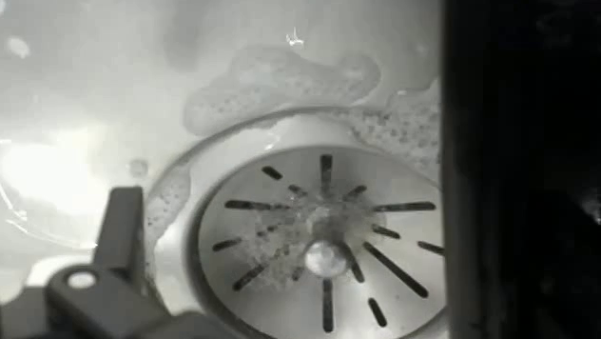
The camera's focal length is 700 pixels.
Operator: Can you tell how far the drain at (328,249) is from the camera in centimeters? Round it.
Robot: The camera is 22 cm from the drain at (328,249).
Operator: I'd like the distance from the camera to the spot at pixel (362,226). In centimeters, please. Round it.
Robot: Estimated at 21 cm.
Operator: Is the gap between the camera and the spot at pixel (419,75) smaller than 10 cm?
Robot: no
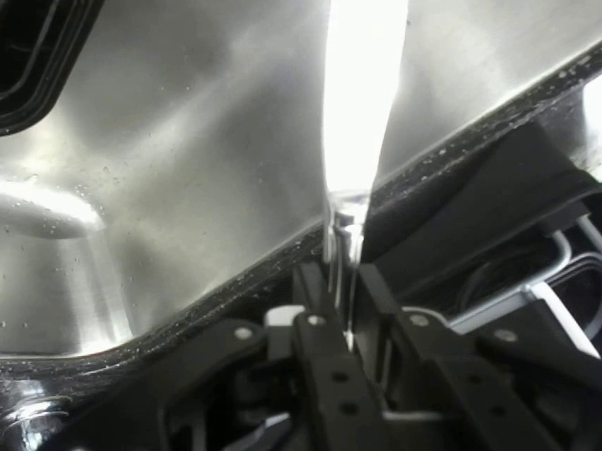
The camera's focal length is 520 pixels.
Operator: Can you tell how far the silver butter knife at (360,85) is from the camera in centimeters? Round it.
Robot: The camera is 13 cm from the silver butter knife at (360,85).
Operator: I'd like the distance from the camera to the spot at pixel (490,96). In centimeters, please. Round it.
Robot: Estimated at 27 cm.
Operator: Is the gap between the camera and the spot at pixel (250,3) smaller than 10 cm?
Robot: no
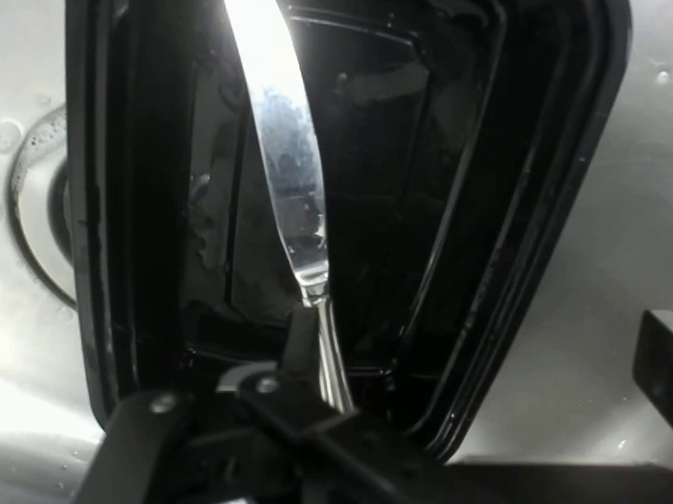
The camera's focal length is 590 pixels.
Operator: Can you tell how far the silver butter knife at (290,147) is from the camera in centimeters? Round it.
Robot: The camera is 20 cm from the silver butter knife at (290,147).
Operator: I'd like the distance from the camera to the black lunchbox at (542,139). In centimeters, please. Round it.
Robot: Estimated at 18 cm.
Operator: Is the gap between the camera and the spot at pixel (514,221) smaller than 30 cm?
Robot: yes
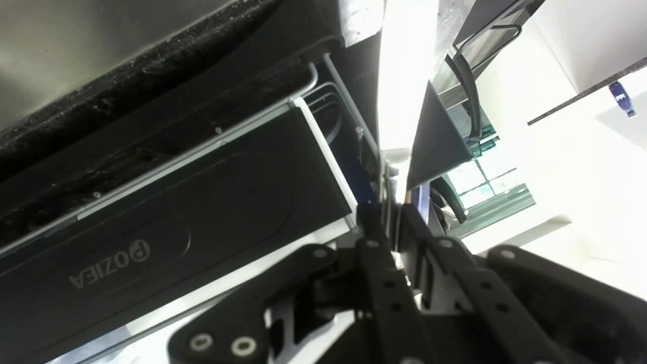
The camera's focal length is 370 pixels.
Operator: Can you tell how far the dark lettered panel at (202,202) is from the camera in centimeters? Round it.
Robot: The camera is 26 cm from the dark lettered panel at (202,202).
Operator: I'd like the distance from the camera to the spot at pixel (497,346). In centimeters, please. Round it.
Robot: Estimated at 8 cm.
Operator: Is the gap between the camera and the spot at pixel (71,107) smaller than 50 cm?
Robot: yes
